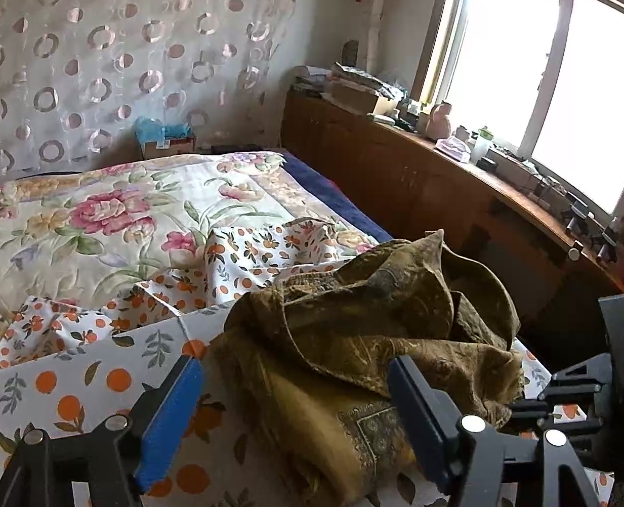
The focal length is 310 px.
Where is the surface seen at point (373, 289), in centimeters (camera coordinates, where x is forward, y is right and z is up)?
(18.3, 3.7, -2.1)

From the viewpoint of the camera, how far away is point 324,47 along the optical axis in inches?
73.51

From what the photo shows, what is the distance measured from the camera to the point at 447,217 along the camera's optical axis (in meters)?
1.36

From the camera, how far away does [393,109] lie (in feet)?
5.33

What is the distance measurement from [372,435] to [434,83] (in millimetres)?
2013

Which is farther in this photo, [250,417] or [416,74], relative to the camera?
[416,74]

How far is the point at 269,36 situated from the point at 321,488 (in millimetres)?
2110

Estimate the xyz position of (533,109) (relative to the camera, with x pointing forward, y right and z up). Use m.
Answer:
(1.232, 1.176, 0.800)

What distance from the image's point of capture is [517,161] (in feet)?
4.30

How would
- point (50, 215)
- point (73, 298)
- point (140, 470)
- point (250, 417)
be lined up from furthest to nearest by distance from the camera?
1. point (50, 215)
2. point (73, 298)
3. point (250, 417)
4. point (140, 470)

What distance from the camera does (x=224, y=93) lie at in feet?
5.57

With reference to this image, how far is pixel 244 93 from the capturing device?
176.9 cm

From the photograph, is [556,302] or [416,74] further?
[416,74]

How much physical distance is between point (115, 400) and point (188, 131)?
5.759 ft

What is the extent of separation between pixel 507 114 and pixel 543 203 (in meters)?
0.55

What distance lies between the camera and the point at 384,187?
62.57 inches

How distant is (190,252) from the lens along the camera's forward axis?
0.73 metres
